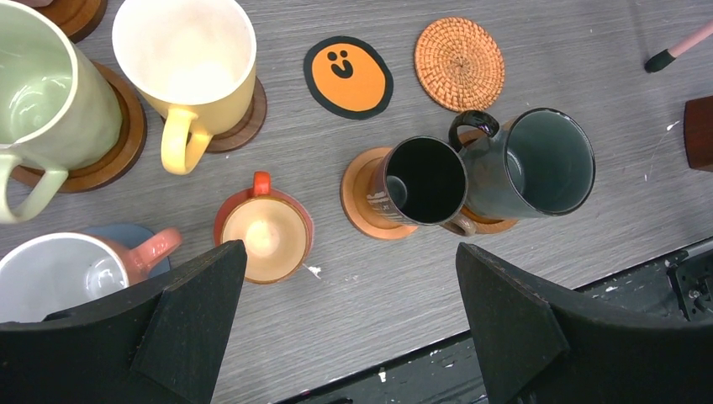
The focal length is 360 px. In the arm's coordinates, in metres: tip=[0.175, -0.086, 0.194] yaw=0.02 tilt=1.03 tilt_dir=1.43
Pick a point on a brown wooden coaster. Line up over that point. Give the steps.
Brown wooden coaster: pixel (92, 177)
Spot straight below the gripper: (308, 249)
Gap right in the image ≈ -0.164 m
Gap up in the image ≈ 0.057 m
Image right, in the arm's axes = (cos(yaw), sin(yaw)) = (cos(0.02), sin(0.02)) = (1.000, 0.020)
Image up, in the arm's axes = (-sin(yaw), cos(yaw)) = (-0.020, 1.000)
Move = gap right × image right + gap up × image up = -0.164 × (1.000, 0.020) + 0.057 × (-0.020, 1.000) = (-0.165, 0.054) m
Target = tip + move = (0.175, -0.086) + (-0.165, 0.054) = (0.010, -0.032) m
Distance to move = √((-0.165)² + 0.054²) = 0.174 m
Lined up already (within 0.02 m)? 0.174 ≥ 0.02, so no
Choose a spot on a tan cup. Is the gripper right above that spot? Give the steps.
Tan cup: pixel (184, 42)
Spot straight below the gripper: (308, 249)
Gap right in the image ≈ -0.092 m
Gap up in the image ≈ 0.146 m
Image right, in the arm's axes = (cos(yaw), sin(yaw)) = (cos(0.02), sin(0.02)) = (1.000, 0.020)
Image up, in the arm's axes = (-sin(yaw), cos(yaw)) = (-0.020, 1.000)
Move = gap right × image right + gap up × image up = -0.092 × (1.000, 0.020) + 0.146 × (-0.020, 1.000) = (-0.095, 0.144) m
Target = tip + move = (0.175, -0.086) + (-0.095, 0.144) = (0.080, 0.058) m
Distance to move = √((-0.095)² + 0.144²) = 0.173 m
Lined up (within 0.02 m)? 0.173 ≥ 0.02, so no
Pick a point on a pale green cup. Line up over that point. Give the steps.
Pale green cup: pixel (60, 113)
Spot straight below the gripper: (308, 249)
Gap right in the image ≈ -0.147 m
Gap up in the image ≈ 0.077 m
Image right, in the arm's axes = (cos(yaw), sin(yaw)) = (cos(0.02), sin(0.02)) = (1.000, 0.020)
Image up, in the arm's axes = (-sin(yaw), cos(yaw)) = (-0.020, 1.000)
Move = gap right × image right + gap up × image up = -0.147 × (1.000, 0.020) + 0.077 × (-0.020, 1.000) = (-0.149, 0.074) m
Target = tip + move = (0.175, -0.086) + (-0.149, 0.074) = (0.026, -0.012) m
Distance to move = √((-0.149)² + 0.074²) = 0.166 m
Lined up already (within 0.02 m)? 0.166 ≥ 0.02, so no
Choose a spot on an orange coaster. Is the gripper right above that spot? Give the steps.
Orange coaster: pixel (367, 220)
Spot straight below the gripper: (308, 249)
Gap right in the image ≈ 0.062 m
Gap up in the image ≈ 0.027 m
Image right, in the arm's axes = (cos(yaw), sin(yaw)) = (cos(0.02), sin(0.02)) = (1.000, 0.020)
Image up, in the arm's axes = (-sin(yaw), cos(yaw)) = (-0.020, 1.000)
Move = gap right × image right + gap up × image up = 0.062 × (1.000, 0.020) + 0.027 × (-0.020, 1.000) = (0.061, 0.028) m
Target = tip + move = (0.175, -0.086) + (0.061, 0.028) = (0.236, -0.058) m
Distance to move = √(0.061² + 0.028²) = 0.067 m
Lined up (within 0.02 m)? 0.067 ≥ 0.02, so no
